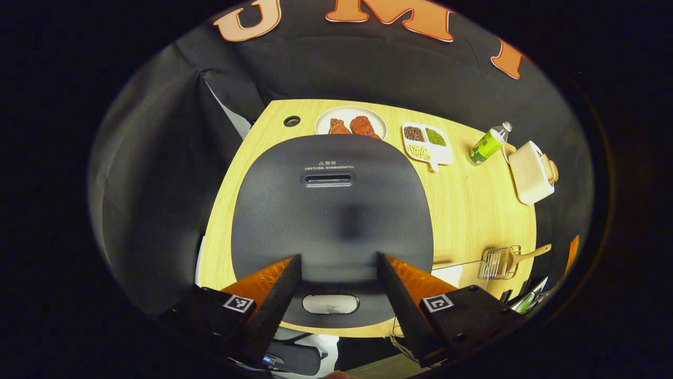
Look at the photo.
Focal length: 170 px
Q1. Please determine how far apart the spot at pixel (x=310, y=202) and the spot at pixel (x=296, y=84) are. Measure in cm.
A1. 64

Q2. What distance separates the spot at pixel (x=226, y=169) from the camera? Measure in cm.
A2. 88

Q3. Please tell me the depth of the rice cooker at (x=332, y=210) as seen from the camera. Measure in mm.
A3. 165

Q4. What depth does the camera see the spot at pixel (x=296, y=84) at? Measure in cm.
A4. 54

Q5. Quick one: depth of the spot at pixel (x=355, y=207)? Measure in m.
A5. 0.17

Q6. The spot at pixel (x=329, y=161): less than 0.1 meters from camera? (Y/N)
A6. N

